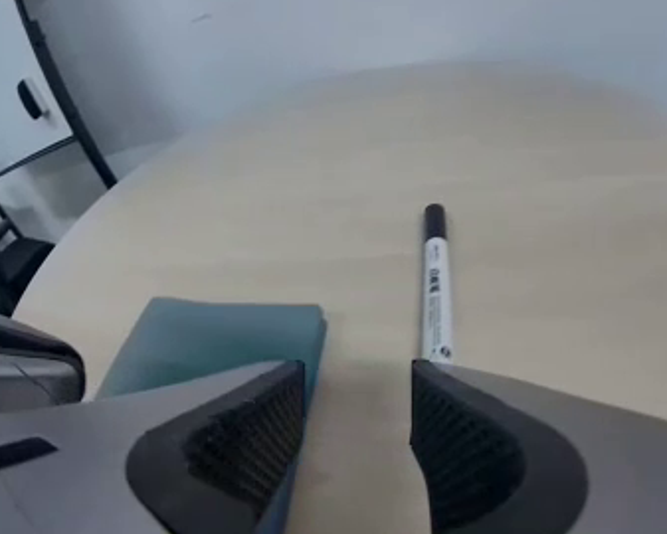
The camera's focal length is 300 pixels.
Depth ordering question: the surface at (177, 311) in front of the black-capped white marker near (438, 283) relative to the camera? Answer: no
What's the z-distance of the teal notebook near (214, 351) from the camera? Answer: 18.8 centimetres from the camera.
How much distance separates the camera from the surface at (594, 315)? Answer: I'd estimate 15.1 centimetres.
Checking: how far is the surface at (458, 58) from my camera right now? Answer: 59.3 centimetres or so.
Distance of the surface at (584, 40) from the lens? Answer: It's about 46.1 centimetres away.
